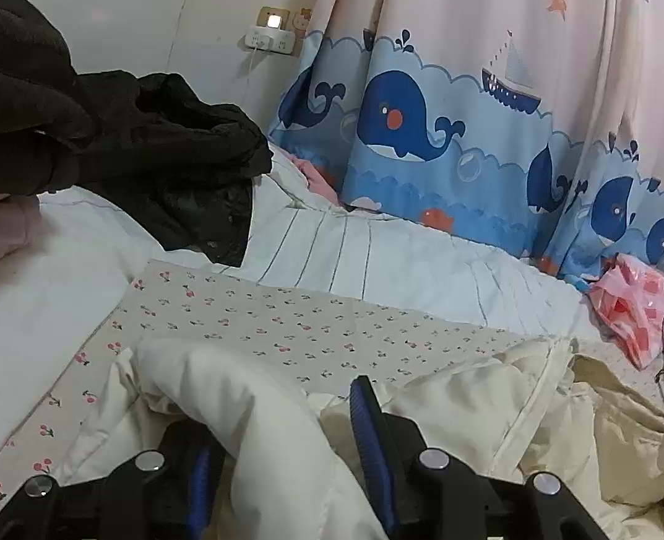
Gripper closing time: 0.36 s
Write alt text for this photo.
A two-part black gripper reaches over a cream padded garment on a bed, with a whale-patterned curtain behind.
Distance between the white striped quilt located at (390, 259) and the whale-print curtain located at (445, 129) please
445 millimetres
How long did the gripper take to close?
0.36 s
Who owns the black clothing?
The photo doesn't show who owns it, so I can't tell.
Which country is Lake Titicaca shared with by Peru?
Peru shares Lake Titicaca with Bolivia.
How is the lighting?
Fairly even indoor light
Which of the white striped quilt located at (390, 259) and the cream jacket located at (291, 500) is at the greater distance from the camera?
The white striped quilt
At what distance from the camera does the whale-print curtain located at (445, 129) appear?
938 millimetres
